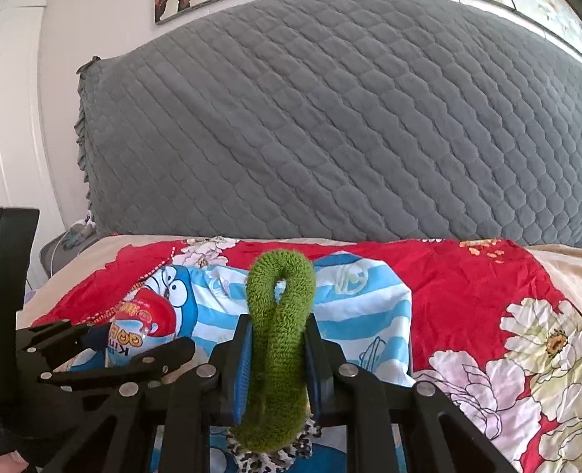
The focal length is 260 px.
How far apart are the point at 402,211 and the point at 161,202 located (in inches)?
18.40

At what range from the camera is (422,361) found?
0.554 feet

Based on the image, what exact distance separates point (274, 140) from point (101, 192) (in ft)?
1.59

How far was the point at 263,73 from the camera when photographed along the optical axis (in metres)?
0.35

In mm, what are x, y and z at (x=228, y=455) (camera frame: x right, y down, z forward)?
(-39, 142, 118)

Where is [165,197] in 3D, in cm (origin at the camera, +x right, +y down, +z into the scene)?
(-26.0, -8.4, 48.5)

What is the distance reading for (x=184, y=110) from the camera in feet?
1.36

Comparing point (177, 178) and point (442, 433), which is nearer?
point (442, 433)

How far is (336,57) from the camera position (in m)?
0.33

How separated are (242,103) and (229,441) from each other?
1.438ft

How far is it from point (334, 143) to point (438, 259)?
0.23 m

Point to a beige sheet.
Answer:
(571, 263)

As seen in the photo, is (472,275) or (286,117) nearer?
(472,275)

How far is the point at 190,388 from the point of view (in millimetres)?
62

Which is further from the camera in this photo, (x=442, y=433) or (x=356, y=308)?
(x=356, y=308)

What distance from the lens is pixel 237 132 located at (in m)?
0.41

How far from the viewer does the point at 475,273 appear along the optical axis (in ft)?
0.78

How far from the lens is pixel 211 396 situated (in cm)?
6.5

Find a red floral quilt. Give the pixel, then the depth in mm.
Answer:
(467, 289), 222 mm
